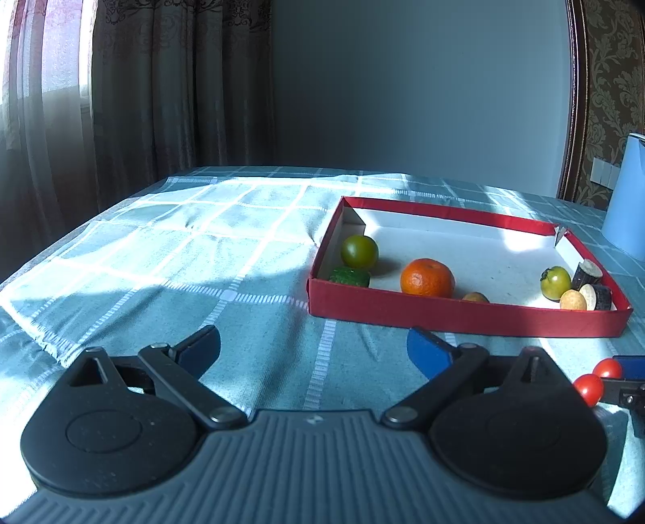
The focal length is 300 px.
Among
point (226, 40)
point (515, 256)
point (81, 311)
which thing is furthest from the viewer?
point (226, 40)

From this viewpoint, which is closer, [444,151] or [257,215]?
[257,215]

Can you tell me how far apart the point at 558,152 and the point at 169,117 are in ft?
4.358

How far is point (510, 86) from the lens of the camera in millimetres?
799

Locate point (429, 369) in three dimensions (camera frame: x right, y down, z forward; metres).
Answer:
(0.048, 0.047, 0.112)

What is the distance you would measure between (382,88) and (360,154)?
29.4cm

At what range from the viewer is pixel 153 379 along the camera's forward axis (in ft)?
0.249

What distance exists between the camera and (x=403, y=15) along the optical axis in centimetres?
85.1

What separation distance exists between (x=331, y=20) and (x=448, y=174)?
0.803m

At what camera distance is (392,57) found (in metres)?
0.952

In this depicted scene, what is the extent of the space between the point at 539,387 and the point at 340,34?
131.6 cm

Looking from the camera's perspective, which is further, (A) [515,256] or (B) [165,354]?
(A) [515,256]

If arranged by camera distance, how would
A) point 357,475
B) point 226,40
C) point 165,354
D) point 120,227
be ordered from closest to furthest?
point 357,475
point 165,354
point 120,227
point 226,40

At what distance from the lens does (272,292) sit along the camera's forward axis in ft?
0.813

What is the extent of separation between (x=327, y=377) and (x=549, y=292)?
0.229 m

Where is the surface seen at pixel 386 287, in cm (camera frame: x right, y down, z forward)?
(6.2, 2.8, 25.4)

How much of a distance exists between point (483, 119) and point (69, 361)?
125.3 cm

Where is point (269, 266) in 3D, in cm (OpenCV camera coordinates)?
(-4.3, 1.0, 28.5)

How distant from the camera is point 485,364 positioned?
0.082 meters

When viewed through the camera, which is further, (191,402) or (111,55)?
(111,55)

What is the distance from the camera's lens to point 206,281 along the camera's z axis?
0.259m

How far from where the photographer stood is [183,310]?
0.729ft

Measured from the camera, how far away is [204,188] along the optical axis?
50.8 centimetres
